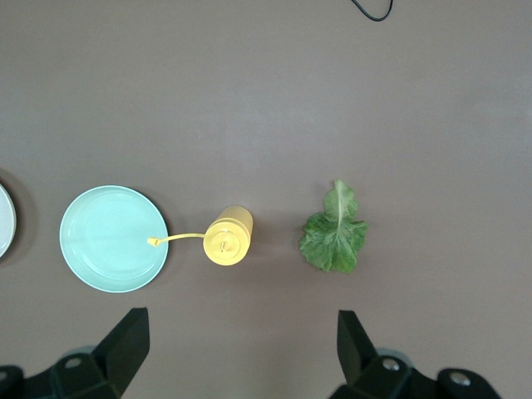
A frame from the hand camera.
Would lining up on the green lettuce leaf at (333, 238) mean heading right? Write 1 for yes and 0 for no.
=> 1
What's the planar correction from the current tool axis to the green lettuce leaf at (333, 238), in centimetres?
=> The alignment correction needed for the green lettuce leaf at (333, 238) in the end effector's frame is 13.4 centimetres to the right and 5.9 centimetres down.
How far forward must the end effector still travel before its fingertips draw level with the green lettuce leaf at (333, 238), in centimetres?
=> Along the tool axis, the green lettuce leaf at (333, 238) sits beyond the tool tip by 41.7 centimetres.
